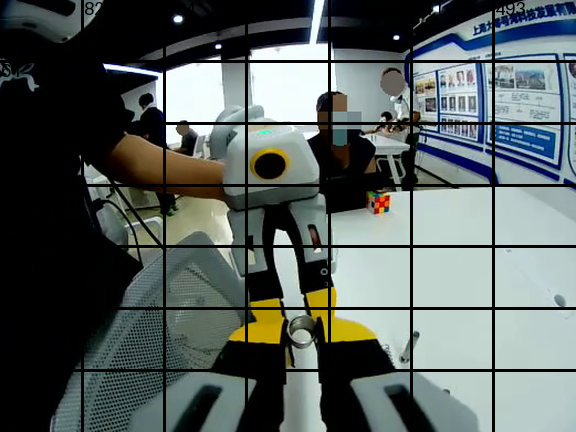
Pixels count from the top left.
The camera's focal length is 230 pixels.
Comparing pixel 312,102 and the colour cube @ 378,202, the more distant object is pixel 312,102.
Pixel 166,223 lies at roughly 2.8 m from the camera.
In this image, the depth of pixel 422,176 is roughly 3.6 m.
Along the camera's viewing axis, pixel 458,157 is 2.6 m out.
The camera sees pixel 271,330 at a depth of 0.1 m.
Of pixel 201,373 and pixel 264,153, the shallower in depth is pixel 201,373.
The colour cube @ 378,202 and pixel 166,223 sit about 2.9 m from each other.
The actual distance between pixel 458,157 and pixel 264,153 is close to 3.6 m.
